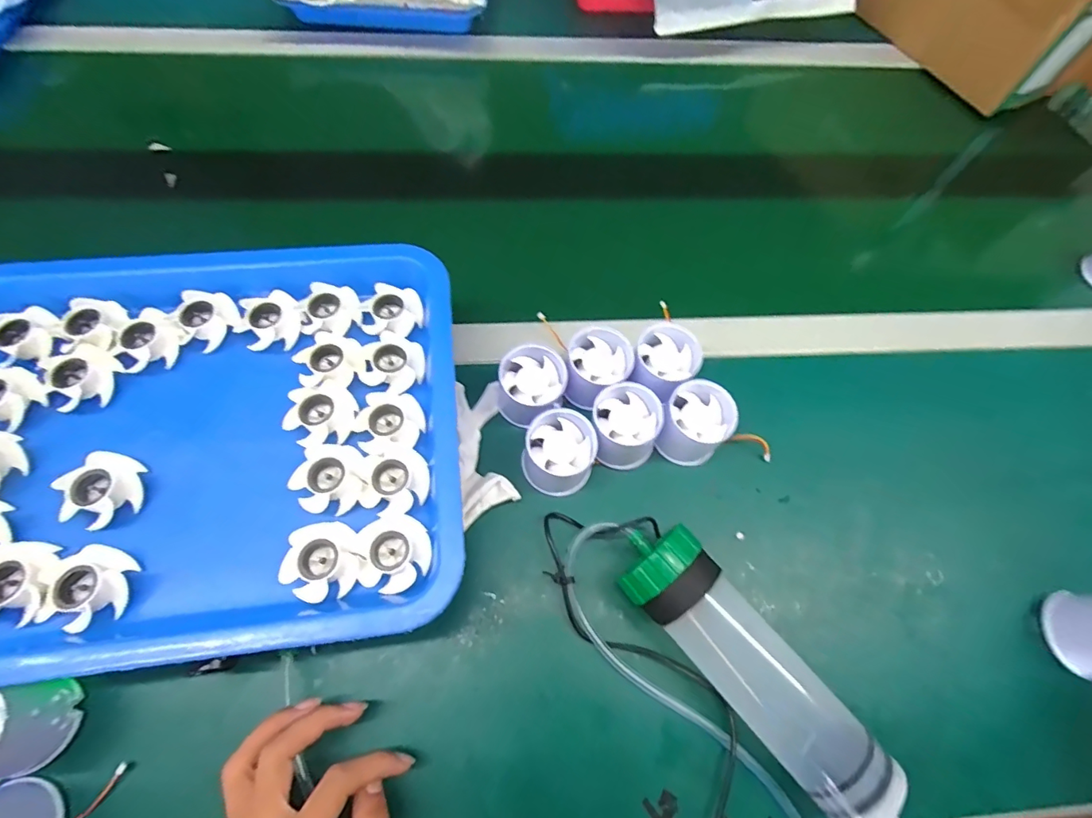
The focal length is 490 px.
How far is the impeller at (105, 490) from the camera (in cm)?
29.7
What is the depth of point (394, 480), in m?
0.303
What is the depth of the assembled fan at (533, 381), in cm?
39.8
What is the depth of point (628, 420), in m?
0.365
